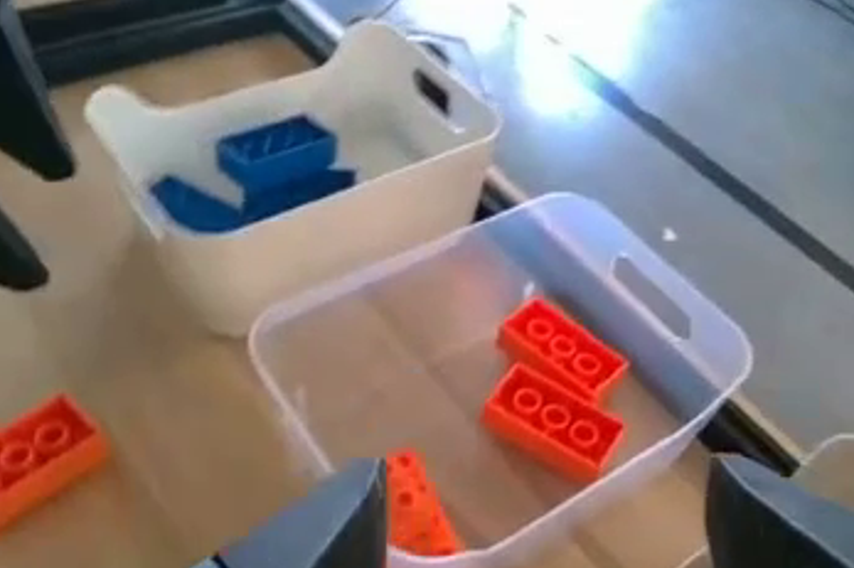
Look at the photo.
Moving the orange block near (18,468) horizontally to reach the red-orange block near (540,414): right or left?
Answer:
right
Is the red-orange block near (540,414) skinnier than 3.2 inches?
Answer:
yep
